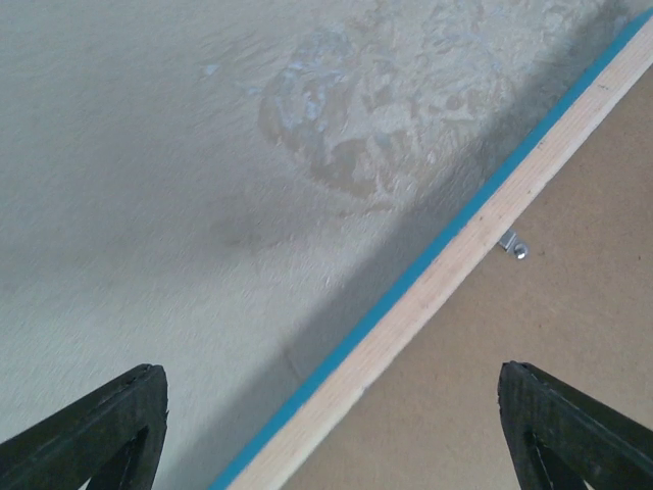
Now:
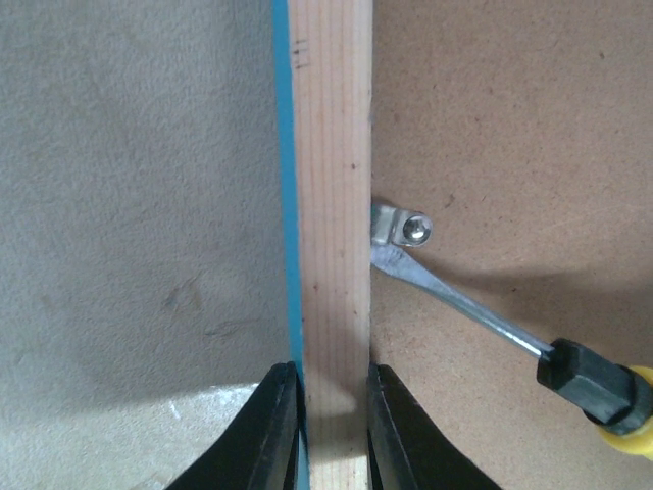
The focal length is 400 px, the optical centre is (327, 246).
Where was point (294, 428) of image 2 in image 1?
on the gripper
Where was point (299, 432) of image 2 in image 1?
on the gripper
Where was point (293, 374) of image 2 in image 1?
on the gripper
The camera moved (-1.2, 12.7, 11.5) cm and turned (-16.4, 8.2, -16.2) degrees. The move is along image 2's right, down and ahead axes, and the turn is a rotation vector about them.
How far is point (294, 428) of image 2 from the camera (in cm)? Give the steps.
In image 1: it moves with the camera, so can't triangulate
Estimated depth ≈ 6.3 cm
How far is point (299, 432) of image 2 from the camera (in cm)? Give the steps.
In image 1: it moves with the camera, so can't triangulate
Estimated depth ≈ 6.2 cm
